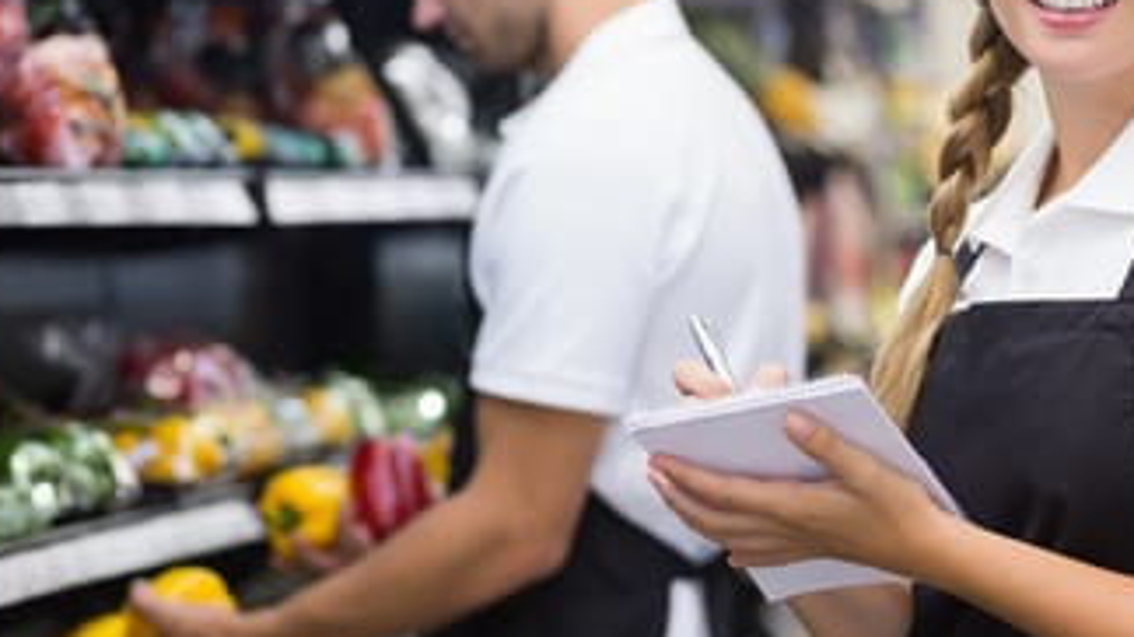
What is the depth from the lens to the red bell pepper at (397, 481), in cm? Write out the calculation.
Edges: (378, 436), (378, 542)
Real span across the line of sight ≈ 12.2 cm
Apparent span = 542 - 436 = 106 px
Focal length ≈ 2810 px
Depth = focal length × real span / apparent span = 2810 × 12.2 / 106 = 323.4 cm
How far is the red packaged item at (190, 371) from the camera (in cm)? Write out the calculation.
Edges: (118, 374), (260, 375)
Real span across the line of sight ≈ 17.3 cm
Apparent span = √((260 - 118)² + (375 - 374)²) = 142 px
Depth = focal length × real span / apparent span = 2810 × 17.3 / 142 = 342.3 cm
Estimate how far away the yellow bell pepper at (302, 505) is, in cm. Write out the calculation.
Edges: (293, 466), (292, 557)
Real span across the line of sight ≈ 10.4 cm
Apparent span = √((293 - 292)² + (557 - 466)²) = 91 px
Depth = focal length × real span / apparent span = 2810 × 10.4 / 91 = 321.1 cm
